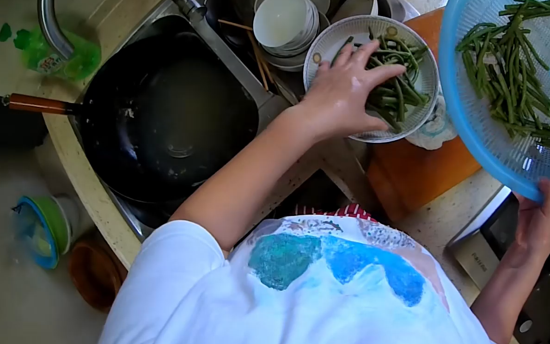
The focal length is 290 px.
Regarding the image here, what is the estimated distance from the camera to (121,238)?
528mm

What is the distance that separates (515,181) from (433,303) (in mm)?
174

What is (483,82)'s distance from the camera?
0.953 ft

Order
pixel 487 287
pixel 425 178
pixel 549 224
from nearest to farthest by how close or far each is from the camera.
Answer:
pixel 549 224
pixel 487 287
pixel 425 178

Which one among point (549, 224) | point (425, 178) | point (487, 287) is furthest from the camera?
point (425, 178)

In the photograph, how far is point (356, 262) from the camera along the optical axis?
0.850 ft

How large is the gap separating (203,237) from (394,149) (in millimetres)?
293

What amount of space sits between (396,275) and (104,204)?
562mm

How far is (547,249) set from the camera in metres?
0.198

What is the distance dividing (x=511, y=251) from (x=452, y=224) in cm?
17.8

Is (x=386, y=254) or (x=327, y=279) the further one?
(x=386, y=254)

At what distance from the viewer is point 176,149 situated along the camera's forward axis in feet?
1.955

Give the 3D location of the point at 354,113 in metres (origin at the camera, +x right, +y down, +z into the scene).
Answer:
(0.088, -0.066, 0.305)

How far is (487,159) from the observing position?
0.264 meters

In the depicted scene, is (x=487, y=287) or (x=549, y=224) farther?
(x=487, y=287)

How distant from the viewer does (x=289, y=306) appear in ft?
0.621

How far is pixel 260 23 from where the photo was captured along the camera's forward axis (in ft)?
1.572

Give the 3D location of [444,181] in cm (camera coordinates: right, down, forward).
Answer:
(26.9, 1.7, 39.7)

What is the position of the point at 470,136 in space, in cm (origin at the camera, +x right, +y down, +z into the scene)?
(23.0, -4.2, 27.7)

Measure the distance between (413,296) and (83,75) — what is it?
74.1cm

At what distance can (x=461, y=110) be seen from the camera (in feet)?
0.937

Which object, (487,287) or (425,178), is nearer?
(487,287)

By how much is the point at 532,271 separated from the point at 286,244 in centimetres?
28.8
